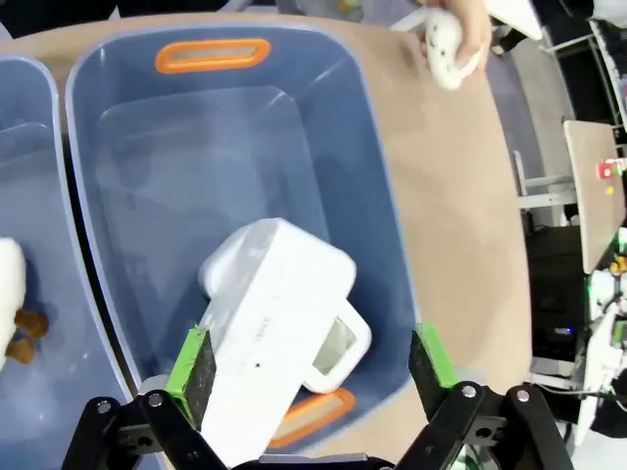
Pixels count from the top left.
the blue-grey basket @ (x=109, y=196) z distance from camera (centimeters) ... 22.8
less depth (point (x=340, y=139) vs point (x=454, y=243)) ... point (x=340, y=139)
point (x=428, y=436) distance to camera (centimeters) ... 7.8
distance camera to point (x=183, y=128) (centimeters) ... 25.9
